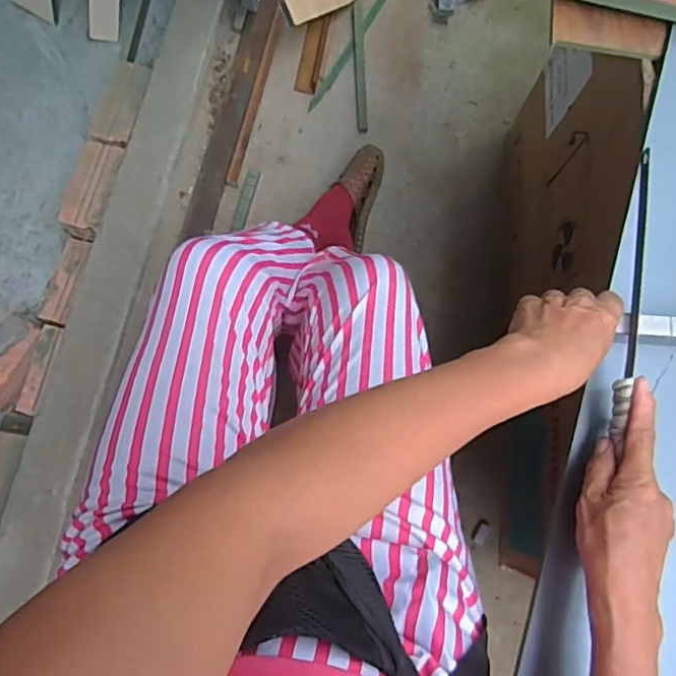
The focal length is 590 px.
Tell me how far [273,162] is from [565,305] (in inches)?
32.92

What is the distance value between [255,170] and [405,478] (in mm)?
928

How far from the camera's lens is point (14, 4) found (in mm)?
1449

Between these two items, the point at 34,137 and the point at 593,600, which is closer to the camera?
the point at 593,600

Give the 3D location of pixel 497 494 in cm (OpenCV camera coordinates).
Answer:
(26.9, 26.2, 96.9)

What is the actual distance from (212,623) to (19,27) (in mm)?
1631

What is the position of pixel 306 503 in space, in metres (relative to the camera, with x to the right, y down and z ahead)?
(-0.014, 0.074, 0.264)

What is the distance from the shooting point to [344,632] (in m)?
0.36

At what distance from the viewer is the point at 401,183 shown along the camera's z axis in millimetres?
1127

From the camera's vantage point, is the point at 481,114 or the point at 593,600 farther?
the point at 481,114

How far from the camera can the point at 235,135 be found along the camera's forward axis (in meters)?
1.14

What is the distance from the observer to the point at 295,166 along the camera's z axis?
3.730 feet

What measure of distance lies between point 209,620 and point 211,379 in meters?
0.33

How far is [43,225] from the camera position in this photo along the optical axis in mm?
1295

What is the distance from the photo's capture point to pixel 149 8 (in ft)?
4.70

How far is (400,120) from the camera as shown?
1.18 metres

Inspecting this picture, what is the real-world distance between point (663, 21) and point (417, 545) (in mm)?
526

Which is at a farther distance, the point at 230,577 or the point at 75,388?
the point at 75,388

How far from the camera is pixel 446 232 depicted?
111.5 centimetres

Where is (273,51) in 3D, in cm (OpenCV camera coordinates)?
(-12.6, -57.9, 120.0)

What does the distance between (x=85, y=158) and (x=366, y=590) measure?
104.5 cm

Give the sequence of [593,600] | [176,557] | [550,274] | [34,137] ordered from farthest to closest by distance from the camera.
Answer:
[34,137] → [550,274] → [593,600] → [176,557]

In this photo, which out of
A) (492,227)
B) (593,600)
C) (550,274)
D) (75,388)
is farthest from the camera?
(492,227)
